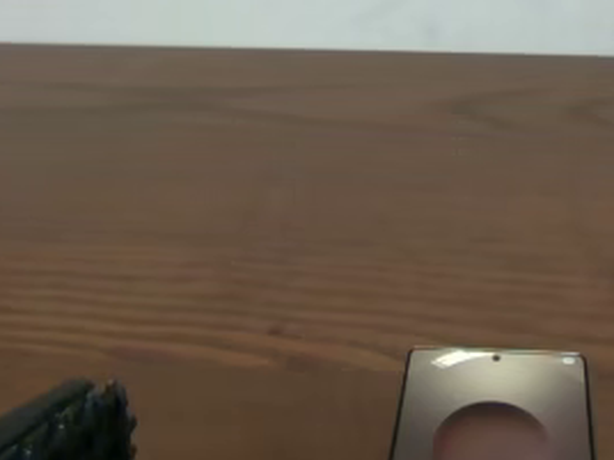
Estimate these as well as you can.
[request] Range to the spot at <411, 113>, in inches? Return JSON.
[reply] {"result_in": 20.3}
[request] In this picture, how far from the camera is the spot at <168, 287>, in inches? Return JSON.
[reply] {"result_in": 15.4}
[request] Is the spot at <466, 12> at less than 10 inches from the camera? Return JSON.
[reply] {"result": false}
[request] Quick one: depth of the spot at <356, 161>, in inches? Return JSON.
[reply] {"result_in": 18.5}
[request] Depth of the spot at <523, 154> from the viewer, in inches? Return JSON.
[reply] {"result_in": 18.0}
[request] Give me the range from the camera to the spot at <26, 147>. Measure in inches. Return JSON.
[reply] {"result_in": 20.6}
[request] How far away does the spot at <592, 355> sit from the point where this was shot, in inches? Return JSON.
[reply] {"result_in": 12.5}
